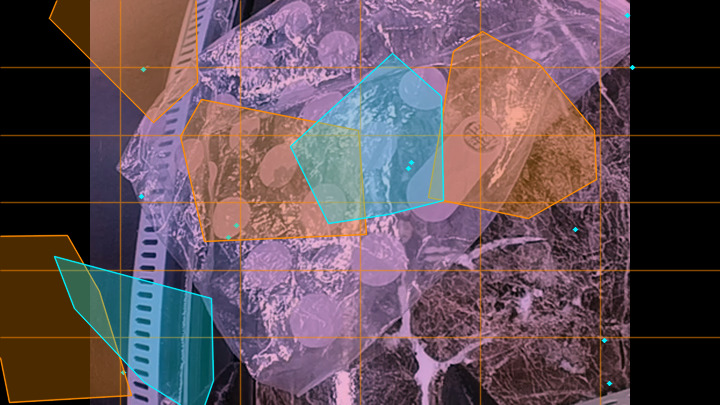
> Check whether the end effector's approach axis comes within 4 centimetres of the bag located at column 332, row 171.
Yes
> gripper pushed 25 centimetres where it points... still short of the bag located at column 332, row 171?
No
